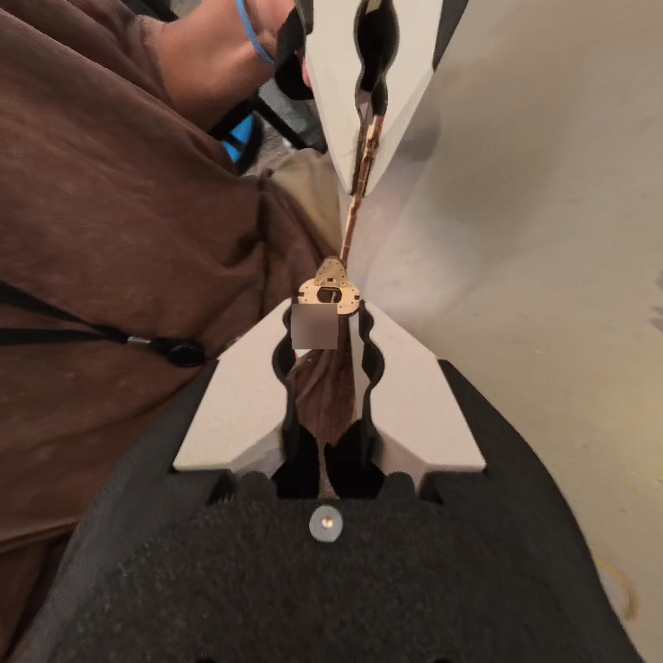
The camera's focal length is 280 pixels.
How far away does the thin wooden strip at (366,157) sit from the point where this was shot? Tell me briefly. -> I'd estimate 13.3 centimeters.
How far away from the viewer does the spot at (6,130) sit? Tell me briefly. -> It's roughly 19.2 centimeters from the lens.
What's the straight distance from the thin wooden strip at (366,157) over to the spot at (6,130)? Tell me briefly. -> roughly 25.5 centimeters
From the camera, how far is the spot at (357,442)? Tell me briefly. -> The spot at (357,442) sits about 24.0 centimeters away.
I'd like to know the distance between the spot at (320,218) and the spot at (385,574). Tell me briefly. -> I'd say 33.3 centimeters.
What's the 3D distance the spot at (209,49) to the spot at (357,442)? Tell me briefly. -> Roughly 37.9 centimeters in a straight line.
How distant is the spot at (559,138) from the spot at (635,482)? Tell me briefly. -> approx 21.2 centimeters
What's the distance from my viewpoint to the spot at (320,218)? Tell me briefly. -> Somewhere near 32.9 centimeters.
